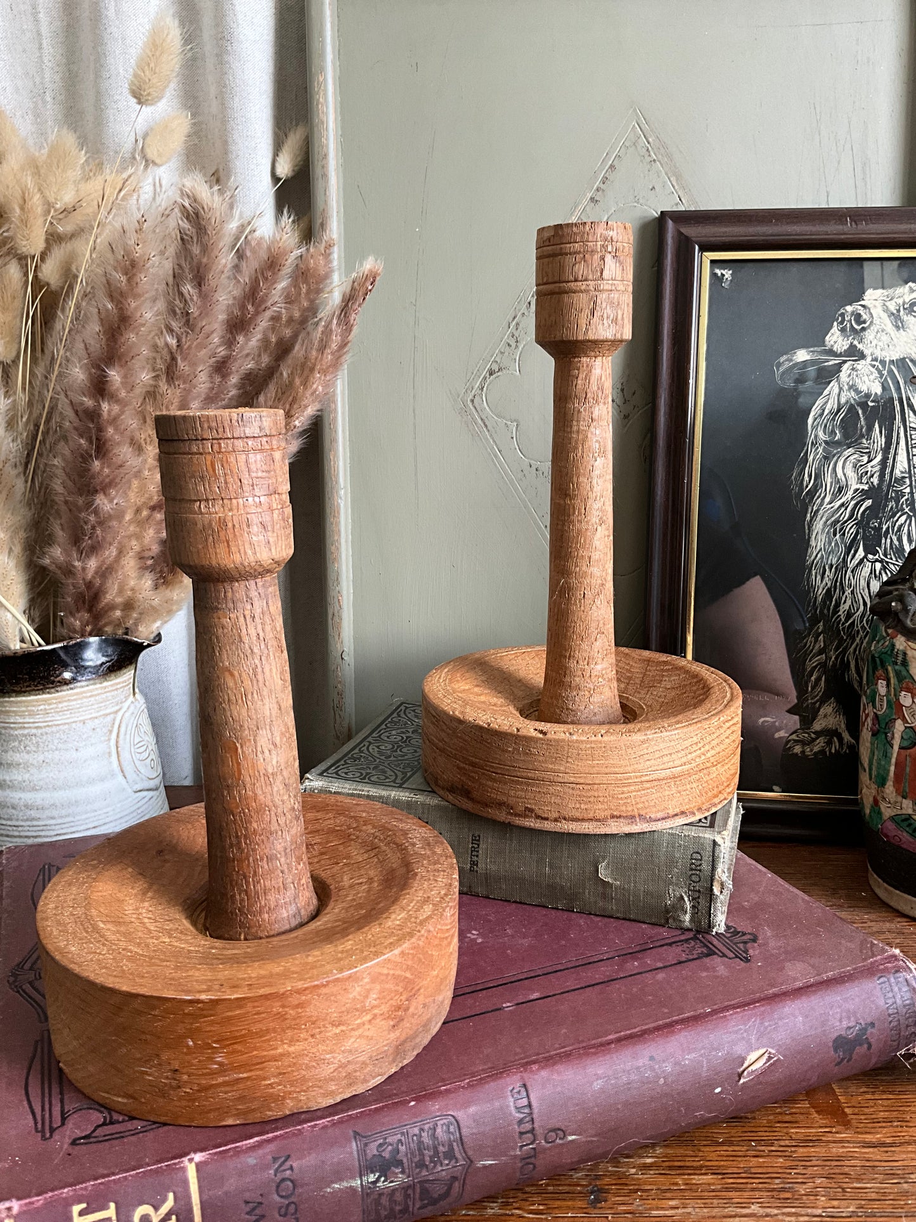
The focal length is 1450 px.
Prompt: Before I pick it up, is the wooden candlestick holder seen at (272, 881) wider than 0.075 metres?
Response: yes

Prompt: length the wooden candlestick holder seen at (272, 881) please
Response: 0.202 metres

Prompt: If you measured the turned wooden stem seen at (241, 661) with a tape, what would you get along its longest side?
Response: 0.152 metres

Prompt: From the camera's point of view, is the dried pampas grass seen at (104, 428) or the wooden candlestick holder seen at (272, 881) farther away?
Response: the dried pampas grass

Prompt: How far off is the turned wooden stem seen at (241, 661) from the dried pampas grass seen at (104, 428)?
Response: 0.156 metres

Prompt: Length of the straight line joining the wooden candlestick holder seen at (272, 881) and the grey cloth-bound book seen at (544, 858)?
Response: 0.115 metres

